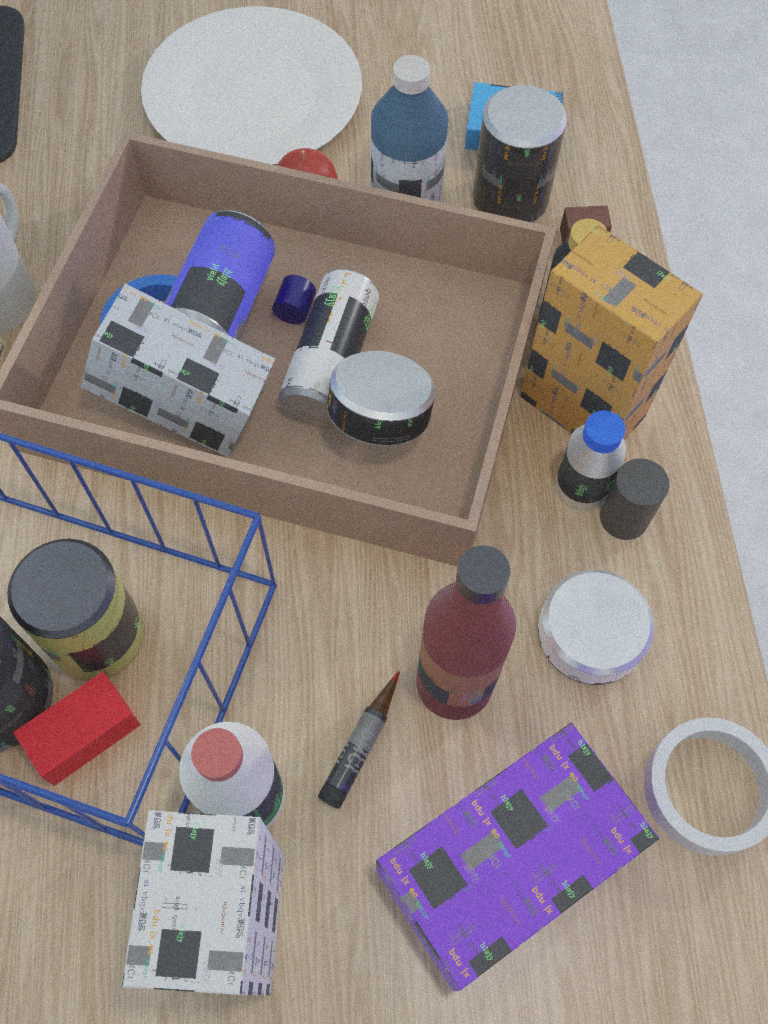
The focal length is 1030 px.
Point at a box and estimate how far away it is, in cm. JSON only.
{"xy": [175, 370], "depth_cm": 79.7}
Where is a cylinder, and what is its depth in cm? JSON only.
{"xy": [634, 498], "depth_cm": 79.1}
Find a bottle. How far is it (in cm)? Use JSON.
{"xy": [232, 773], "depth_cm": 62.3}
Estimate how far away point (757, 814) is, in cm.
75.2
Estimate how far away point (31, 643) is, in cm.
80.5
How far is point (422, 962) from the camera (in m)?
0.71
